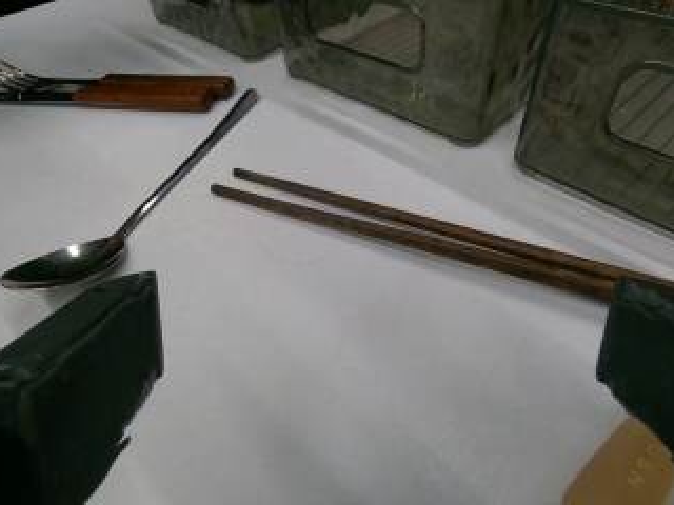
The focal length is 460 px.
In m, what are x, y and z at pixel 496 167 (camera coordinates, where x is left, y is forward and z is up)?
(-0.077, 0.222, 0.041)

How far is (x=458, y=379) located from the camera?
0.491 feet

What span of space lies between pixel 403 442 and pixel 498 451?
0.090 ft

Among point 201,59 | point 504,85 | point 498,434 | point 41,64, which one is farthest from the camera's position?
point 41,64

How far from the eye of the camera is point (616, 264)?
176mm

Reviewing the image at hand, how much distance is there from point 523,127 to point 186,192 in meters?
0.164

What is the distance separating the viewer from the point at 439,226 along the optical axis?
0.194 meters

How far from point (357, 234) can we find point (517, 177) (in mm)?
82

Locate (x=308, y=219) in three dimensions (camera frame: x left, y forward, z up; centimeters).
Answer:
(1.3, 20.6, 1.5)

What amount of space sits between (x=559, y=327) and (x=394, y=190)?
0.310 ft

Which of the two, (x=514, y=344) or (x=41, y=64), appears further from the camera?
(x=41, y=64)

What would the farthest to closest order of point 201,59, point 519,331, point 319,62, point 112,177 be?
1. point 201,59
2. point 319,62
3. point 112,177
4. point 519,331

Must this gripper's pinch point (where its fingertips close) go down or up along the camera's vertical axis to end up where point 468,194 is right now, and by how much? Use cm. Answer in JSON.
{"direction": "up", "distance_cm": 3.3}

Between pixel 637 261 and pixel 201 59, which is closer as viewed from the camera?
pixel 637 261

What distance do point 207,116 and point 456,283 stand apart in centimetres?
18.9

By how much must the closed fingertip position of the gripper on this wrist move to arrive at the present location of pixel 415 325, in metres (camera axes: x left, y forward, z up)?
(-0.021, 0.053, -0.020)

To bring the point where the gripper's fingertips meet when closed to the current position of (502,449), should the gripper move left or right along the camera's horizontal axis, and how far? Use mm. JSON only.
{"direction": "right", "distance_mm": 41}

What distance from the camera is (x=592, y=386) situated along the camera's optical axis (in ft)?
0.471

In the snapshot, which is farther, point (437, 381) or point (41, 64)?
point (41, 64)

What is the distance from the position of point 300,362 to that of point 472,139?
0.145 metres

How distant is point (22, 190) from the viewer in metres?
0.248

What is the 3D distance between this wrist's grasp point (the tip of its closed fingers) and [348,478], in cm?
6.2

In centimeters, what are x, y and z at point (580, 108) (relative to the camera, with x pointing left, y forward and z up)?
(-9.6, 18.1, 5.7)

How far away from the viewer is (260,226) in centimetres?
20.9

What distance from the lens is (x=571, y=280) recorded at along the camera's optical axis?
0.168m

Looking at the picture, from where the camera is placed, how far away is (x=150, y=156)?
0.844ft

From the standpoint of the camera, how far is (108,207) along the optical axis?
0.230 meters
